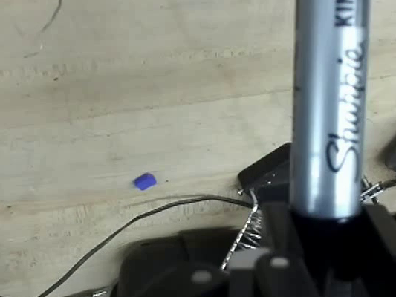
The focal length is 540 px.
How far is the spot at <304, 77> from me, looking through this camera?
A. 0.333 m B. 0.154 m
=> B
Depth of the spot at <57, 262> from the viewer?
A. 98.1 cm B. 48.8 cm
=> B
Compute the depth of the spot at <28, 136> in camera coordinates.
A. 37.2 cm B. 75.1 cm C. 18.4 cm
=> A
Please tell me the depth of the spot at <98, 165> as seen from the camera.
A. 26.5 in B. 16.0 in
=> B
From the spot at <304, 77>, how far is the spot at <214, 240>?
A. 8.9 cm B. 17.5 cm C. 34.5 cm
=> C
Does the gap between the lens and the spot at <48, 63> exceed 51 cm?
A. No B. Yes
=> A
